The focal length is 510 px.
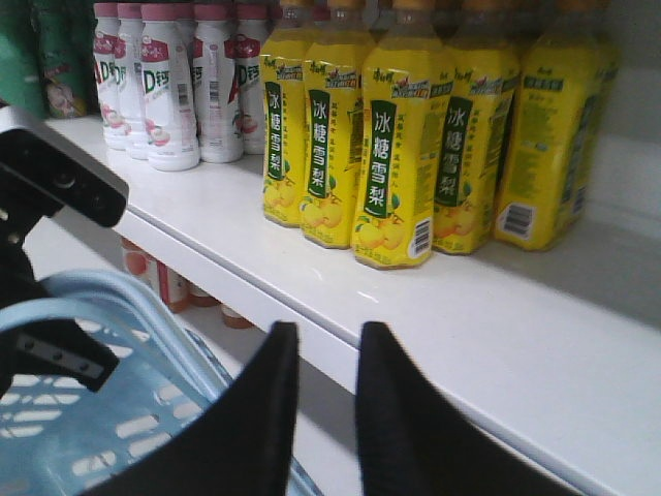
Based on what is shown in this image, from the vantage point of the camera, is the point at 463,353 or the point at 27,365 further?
the point at 463,353

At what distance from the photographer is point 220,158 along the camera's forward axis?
0.680 m

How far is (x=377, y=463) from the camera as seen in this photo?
0.278ft

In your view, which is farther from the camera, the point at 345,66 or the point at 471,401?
the point at 345,66

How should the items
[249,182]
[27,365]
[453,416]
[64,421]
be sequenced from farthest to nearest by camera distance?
1. [249,182]
2. [64,421]
3. [27,365]
4. [453,416]

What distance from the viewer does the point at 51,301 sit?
0.195 meters

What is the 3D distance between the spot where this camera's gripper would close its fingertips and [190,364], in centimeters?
15.5

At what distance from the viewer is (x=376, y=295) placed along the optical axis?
395 mm

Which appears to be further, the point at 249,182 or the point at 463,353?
the point at 249,182

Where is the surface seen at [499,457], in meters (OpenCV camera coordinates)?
(0.022, 0.029, 0.067)

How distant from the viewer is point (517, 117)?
439 millimetres

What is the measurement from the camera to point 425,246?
0.425m

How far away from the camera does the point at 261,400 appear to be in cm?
8.1

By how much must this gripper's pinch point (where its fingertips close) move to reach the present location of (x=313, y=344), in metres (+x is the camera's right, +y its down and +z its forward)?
(-0.013, 0.050, 0.244)

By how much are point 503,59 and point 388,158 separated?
0.381 ft

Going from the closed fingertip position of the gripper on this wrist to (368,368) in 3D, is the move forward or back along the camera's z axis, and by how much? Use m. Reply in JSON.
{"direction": "back", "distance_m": 0.024}

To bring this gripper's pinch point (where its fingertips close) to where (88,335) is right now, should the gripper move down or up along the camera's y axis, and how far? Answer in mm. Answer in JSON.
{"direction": "down", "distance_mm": 22}

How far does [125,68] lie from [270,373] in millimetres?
675

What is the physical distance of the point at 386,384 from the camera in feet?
0.286

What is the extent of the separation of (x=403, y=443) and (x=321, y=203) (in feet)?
1.249

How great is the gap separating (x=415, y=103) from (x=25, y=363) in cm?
28.4

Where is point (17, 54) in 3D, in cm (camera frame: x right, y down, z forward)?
(-57.6, -32.8, 94.1)

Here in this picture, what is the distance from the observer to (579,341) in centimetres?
34.9

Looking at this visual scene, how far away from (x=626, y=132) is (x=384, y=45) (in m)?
0.277

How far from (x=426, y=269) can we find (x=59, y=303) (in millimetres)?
299

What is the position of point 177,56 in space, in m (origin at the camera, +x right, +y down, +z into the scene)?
(-0.185, -0.213, 0.618)

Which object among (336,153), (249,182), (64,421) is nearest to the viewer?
(64,421)
